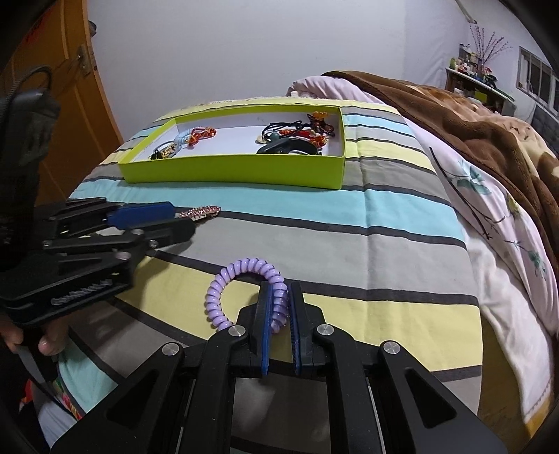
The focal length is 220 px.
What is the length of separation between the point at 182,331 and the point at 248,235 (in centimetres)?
8.5

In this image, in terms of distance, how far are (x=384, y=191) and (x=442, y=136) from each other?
0.417 m

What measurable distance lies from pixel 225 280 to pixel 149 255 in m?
0.079

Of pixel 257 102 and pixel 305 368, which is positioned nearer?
pixel 305 368

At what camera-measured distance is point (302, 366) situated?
0.066 m

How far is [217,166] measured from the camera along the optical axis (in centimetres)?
19.3

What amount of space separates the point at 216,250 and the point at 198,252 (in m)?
0.015

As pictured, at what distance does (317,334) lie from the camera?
0.076m

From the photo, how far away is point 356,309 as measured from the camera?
117 millimetres

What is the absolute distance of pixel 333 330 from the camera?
0.257 ft

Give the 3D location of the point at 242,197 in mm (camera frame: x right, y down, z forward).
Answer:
(-32, -33, 191)

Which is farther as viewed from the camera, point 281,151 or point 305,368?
point 281,151

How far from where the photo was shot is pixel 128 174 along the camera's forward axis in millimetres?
226

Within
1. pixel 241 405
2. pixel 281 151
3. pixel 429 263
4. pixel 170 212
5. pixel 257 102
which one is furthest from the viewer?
pixel 257 102

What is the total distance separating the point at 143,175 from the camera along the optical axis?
222mm

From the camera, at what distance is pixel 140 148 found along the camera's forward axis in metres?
0.254

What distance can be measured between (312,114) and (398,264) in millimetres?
216

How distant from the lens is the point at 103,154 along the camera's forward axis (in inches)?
31.56

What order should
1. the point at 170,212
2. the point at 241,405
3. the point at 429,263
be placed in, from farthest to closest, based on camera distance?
the point at 170,212 → the point at 429,263 → the point at 241,405

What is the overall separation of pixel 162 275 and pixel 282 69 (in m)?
1.403

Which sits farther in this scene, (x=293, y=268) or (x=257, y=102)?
(x=257, y=102)

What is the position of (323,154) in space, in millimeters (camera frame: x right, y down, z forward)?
(51, -90, 226)

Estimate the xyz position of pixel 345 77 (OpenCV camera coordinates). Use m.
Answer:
(0.217, -0.509, 0.533)
